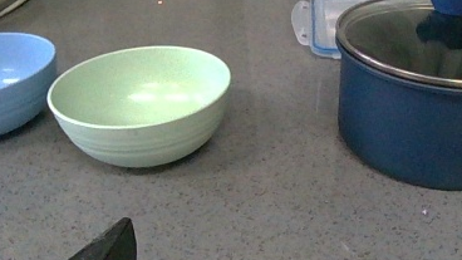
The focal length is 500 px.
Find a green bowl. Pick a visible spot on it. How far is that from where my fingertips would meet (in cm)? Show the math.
Where the fingertips would meet: pixel (329, 232), depth ≈ 10.0 cm
Green bowl: pixel (137, 107), depth ≈ 43.0 cm
Forward = object depth − fingertip depth = 43.0 − 10.0 = 33.0 cm
Right of the fingertips ≈ -14.0 cm
Down from the fingertips ≈ -3.4 cm
Straight-line distance = √(forward² + right² + down²) = √(33.0² + (-14.0)² + (-3.4)²) = 36.0 cm
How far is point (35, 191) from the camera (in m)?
0.354
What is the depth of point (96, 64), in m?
0.410
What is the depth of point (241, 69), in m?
0.527
